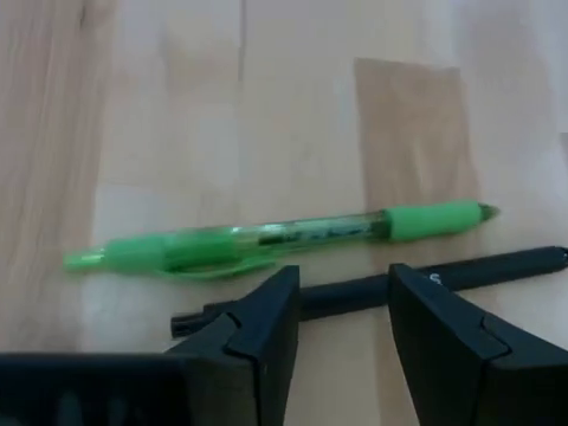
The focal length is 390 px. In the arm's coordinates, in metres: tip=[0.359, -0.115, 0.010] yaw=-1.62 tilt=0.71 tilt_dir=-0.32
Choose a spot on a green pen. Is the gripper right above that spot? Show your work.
Green pen: pixel (284, 237)
Going straight down, the gripper lands at: (334, 290)
Gap right in the picture ≈ -0.017 m
Gap up in the picture ≈ 0.016 m
Picture right, in the arm's axes = (cos(yaw), sin(yaw)) = (cos(-1.62), sin(-1.62)) = (-0.049, -0.999)
Picture up, in the arm's axes = (-sin(yaw), cos(yaw)) = (0.999, -0.049)
Move = gap right × picture right + gap up × picture up = -0.017 × (-0.049, -0.999) + 0.016 × (0.999, -0.049) = (0.017, 0.016) m
Goal = tip + move = (0.359, -0.115) + (0.017, 0.016) = (0.376, -0.099) m
Length of the move = √(0.017² + 0.016²) = 0.023 m
Lined up (within 0.02 m)? 0.023 ≥ 0.02, so no
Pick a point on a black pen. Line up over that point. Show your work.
Black pen: pixel (486, 266)
Going straight down, the gripper lands at: (334, 290)
Gap right in the picture ≈ 0.055 m
Gap up in the picture ≈ 0.009 m
Picture right, in the arm's axes = (cos(yaw), sin(yaw)) = (cos(-1.62), sin(-1.62)) = (-0.049, -0.999)
Picture up, in the arm's axes = (-sin(yaw), cos(yaw)) = (0.999, -0.049)
Move = gap right × picture right + gap up × picture up = 0.055 × (-0.049, -0.999) + 0.009 × (0.999, -0.049) = (0.006, -0.055) m
Goal = tip + move = (0.359, -0.115) + (0.006, -0.055) = (0.365, -0.170) m
Length of the move = √(0.006² + (-0.055)²) = 0.055 m
Lined up to begin with (within 0.02 m)? 0.055 ≥ 0.02, so no
